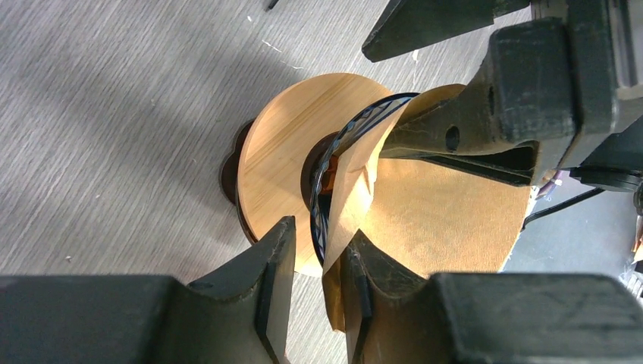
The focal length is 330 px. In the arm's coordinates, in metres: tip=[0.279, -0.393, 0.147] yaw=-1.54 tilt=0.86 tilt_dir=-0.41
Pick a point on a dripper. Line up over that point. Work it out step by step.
Dripper: at (276, 152)
Going straight down, the gripper lands at: (315, 223)
Gap right in the image ~ -0.007 m
Gap up in the image ~ 0.031 m
Image right, in the arm's axes = (cos(yaw), sin(yaw)) = (cos(-1.54), sin(-1.54)) = (0.031, -1.000)
Image up, in the arm's axes = (-sin(yaw), cos(yaw)) = (1.000, 0.031)
Move = gap right * image right + gap up * image up = -0.007 * (0.031, -1.000) + 0.031 * (1.000, 0.031) = (0.031, 0.008) m
New position = tip + move = (0.279, -0.393) + (0.031, 0.008) = (0.310, -0.385) m
Length of the move = sqrt(0.031**2 + 0.008**2) = 0.032 m
Lined up before the move (within 0.02 m)? 0.032 >= 0.02, so no
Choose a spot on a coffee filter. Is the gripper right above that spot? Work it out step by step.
Coffee filter: at (447, 220)
Going straight down, the gripper lands at: (315, 223)
Gap right in the image ~ 0.066 m
Gap up in the image ~ -0.002 m
Image right, in the arm's axes = (cos(yaw), sin(yaw)) = (cos(-1.54), sin(-1.54)) = (0.031, -1.000)
Image up, in the arm's axes = (-sin(yaw), cos(yaw)) = (1.000, 0.031)
Move = gap right * image right + gap up * image up = 0.066 * (0.031, -1.000) + (-0.002) * (1.000, 0.031) = (0.000, -0.066) m
New position = tip + move = (0.279, -0.393) + (0.000, -0.066) = (0.279, -0.459) m
Length of the move = sqrt(0.000**2 + (-0.066)**2) = 0.066 m
Lined up (within 0.02 m)? 0.066 >= 0.02, so no
